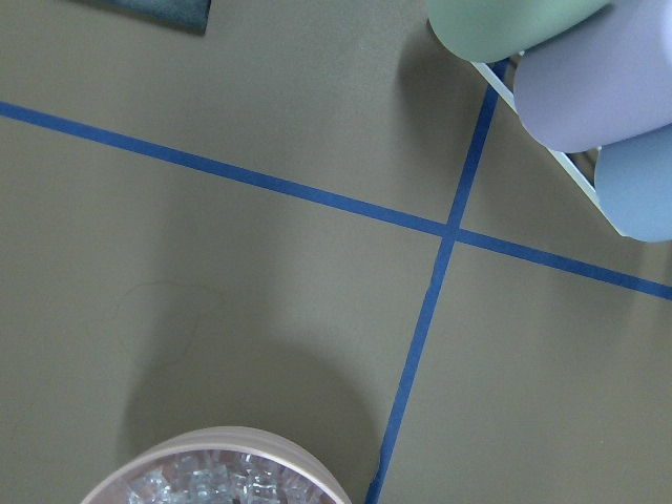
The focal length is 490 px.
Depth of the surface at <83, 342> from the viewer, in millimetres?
369 millimetres

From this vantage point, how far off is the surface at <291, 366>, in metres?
0.37 metres

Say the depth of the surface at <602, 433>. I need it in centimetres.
38 centimetres

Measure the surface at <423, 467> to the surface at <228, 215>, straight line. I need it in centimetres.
25 centimetres

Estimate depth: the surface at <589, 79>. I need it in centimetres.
24 centimetres

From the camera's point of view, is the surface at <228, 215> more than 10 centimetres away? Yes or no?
Yes

